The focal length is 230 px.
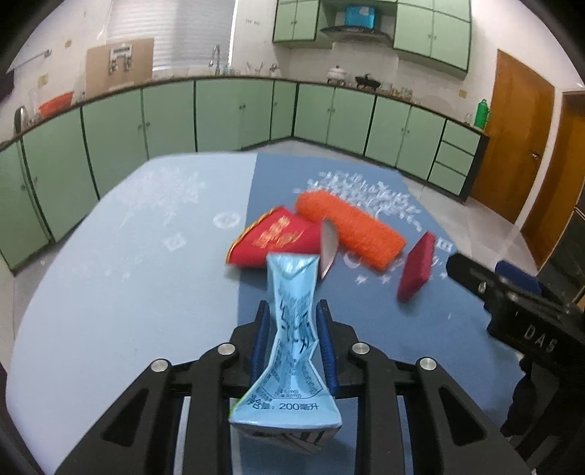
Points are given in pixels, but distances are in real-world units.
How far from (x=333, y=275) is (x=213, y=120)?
6.078 feet

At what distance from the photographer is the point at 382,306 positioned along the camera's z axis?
0.603 feet

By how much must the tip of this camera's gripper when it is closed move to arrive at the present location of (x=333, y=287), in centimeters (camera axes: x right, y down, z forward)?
(3.6, 0.0, 6.6)

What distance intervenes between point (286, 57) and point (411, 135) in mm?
2072

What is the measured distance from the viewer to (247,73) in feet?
6.50

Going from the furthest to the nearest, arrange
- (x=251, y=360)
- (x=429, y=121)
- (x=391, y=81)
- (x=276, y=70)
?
(x=276, y=70)
(x=391, y=81)
(x=429, y=121)
(x=251, y=360)

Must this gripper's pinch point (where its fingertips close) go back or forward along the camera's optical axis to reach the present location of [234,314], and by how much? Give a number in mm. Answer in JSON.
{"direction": "forward", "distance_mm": 34}

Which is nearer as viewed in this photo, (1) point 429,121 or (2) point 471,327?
(2) point 471,327

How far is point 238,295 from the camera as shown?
0.587ft

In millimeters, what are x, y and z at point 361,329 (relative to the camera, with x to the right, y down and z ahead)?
(54, 64, 164)

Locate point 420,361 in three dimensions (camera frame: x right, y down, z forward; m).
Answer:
(0.046, 0.041, 0.064)

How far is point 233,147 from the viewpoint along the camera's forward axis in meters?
1.88

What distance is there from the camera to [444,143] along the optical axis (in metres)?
1.57

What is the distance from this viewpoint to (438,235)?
286mm

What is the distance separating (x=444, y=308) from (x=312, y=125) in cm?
256.6

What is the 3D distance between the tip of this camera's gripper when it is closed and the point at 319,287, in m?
0.07

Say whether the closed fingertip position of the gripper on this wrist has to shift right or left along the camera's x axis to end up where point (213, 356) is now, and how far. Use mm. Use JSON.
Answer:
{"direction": "left", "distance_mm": 29}

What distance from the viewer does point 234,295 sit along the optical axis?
0.588 feet

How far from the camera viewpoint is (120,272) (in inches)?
6.92

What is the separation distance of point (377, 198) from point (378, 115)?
2.04 meters

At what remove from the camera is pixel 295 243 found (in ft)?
0.58

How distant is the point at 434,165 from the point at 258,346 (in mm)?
2312

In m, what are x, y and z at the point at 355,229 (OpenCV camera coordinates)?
(0.066, -0.020, 0.231)

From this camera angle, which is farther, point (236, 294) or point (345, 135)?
point (345, 135)

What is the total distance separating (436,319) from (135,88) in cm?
173.8

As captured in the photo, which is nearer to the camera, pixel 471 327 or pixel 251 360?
pixel 251 360

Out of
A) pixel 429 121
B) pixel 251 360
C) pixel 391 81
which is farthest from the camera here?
pixel 391 81
